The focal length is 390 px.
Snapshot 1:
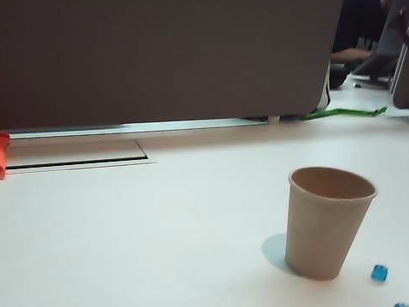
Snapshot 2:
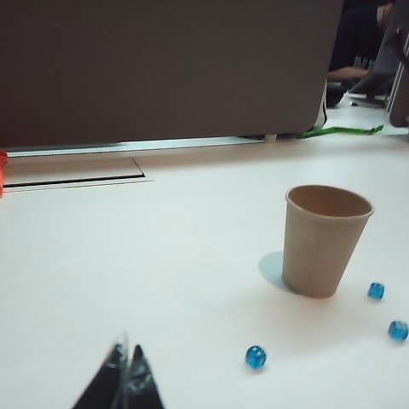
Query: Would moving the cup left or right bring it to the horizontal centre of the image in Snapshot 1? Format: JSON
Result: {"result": "left"}
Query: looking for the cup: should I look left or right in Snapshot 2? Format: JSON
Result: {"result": "right"}
